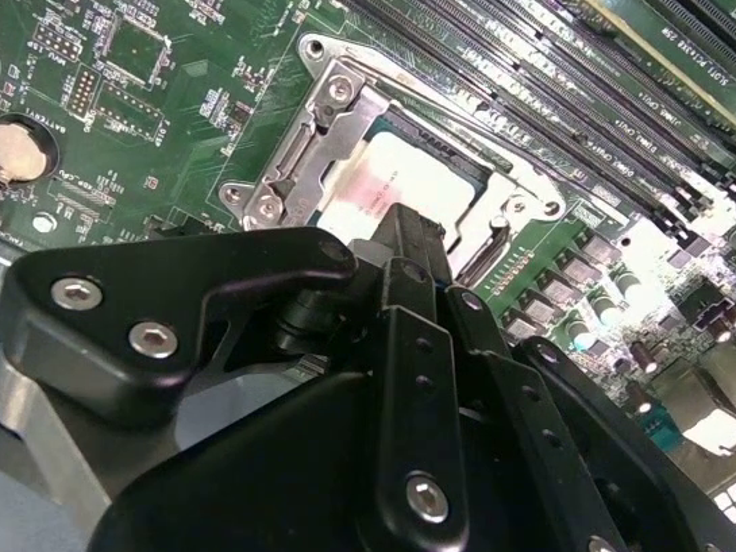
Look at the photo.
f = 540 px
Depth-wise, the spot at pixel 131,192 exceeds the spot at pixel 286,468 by 11.6 centimeters.
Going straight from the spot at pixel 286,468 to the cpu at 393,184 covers 11.9 centimeters.
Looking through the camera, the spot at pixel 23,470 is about 8.0 centimeters away.
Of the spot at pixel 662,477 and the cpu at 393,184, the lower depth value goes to the spot at pixel 662,477.
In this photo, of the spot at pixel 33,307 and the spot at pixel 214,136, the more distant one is the spot at pixel 214,136.
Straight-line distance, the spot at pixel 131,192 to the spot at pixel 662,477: 17.4 centimeters.
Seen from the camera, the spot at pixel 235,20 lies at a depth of 15.5 centimeters.
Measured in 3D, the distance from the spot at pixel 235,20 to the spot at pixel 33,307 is 11.8 centimeters.
